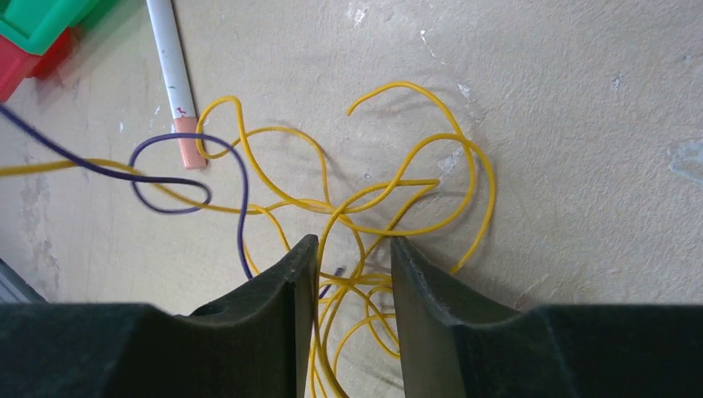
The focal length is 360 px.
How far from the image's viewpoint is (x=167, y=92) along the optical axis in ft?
0.71

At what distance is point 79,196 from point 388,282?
1.084 feet

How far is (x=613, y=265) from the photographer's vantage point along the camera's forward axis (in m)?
0.11

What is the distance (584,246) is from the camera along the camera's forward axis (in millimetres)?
116

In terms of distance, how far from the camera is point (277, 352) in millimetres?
74

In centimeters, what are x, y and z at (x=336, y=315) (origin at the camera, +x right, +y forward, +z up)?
(-1.1, 17.8, -5.5)

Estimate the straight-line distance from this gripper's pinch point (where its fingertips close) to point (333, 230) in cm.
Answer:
2.5

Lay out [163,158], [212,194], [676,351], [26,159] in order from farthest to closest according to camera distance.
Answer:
[26,159] > [163,158] > [212,194] > [676,351]

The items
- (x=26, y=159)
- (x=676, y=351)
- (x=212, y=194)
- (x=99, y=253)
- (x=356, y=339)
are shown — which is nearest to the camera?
(x=676, y=351)

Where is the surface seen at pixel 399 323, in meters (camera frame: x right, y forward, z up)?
(0.014, 0.120, -0.040)

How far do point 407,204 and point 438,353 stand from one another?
0.09 meters

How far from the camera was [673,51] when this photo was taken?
0.10 meters

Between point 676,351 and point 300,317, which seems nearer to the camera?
point 676,351

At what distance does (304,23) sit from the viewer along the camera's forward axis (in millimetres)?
167

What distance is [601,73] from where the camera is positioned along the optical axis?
10.8 cm

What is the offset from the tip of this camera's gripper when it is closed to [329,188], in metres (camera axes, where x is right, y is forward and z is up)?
(-0.012, 0.021, 0.023)

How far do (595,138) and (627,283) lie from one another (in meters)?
0.05

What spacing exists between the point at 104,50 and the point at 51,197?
200 mm

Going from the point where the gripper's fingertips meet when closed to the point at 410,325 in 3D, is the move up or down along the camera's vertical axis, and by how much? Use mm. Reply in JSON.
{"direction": "down", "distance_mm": 17}

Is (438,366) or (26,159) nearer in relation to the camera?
(438,366)

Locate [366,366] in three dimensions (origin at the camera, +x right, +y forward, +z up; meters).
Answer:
(0.004, 0.172, -0.077)

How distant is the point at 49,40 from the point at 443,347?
0.35 metres

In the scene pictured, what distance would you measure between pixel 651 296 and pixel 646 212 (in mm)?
26

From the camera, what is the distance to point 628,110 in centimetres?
10.6

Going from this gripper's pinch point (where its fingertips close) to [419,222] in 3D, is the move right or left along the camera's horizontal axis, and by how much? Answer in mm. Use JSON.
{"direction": "right", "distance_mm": 26}

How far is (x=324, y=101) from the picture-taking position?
0.17 meters
